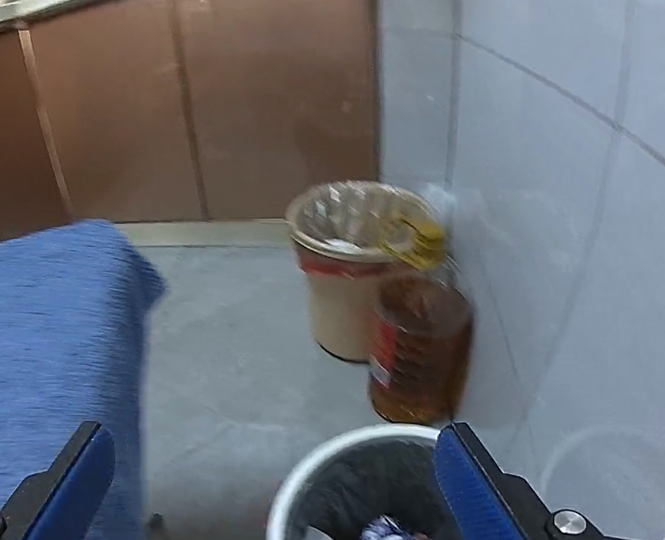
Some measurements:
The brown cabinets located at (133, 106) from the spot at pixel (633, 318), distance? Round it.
The distance from the brown cabinets located at (133, 106) to the spot at pixel (633, 318) is 114 cm.
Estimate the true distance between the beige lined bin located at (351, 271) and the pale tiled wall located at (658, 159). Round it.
The pale tiled wall located at (658, 159) lies at a distance from the beige lined bin located at (351, 271) of about 56 cm.
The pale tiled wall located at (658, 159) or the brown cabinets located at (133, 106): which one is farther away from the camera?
Comparing how far the pale tiled wall located at (658, 159) and the brown cabinets located at (133, 106) are from the camera, the farther is the brown cabinets.
